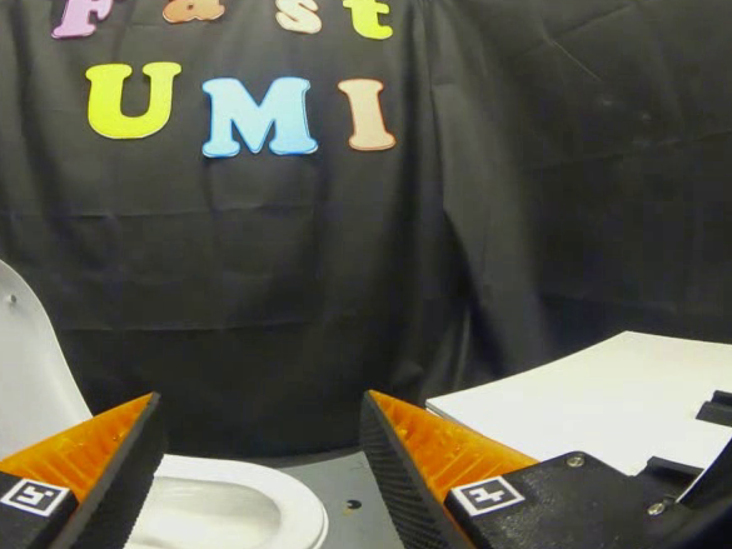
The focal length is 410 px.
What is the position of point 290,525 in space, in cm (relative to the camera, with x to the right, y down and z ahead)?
(-6.9, 36.8, 42.0)

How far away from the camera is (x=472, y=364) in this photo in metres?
1.243

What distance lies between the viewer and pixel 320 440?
1314 mm

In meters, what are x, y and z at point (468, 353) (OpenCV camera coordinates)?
(0.331, 0.288, 1.259)

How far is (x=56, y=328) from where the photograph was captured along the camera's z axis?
0.985 metres

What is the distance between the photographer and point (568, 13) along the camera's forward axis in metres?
0.814

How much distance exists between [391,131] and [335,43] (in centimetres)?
46.0

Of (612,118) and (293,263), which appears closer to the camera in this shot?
(612,118)

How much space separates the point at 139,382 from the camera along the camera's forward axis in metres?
1.080

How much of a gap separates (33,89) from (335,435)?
175.0cm

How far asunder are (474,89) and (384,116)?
1.130 ft

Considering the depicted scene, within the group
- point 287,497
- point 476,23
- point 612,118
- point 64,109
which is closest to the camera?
point 287,497

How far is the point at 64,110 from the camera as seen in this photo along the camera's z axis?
3.227 feet

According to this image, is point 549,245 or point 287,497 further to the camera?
point 549,245

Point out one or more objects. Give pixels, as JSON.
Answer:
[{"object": "small white toilet", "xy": [213, 538]}]

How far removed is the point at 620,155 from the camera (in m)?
0.814

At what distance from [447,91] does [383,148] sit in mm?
326

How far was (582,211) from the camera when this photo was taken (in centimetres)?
92.4
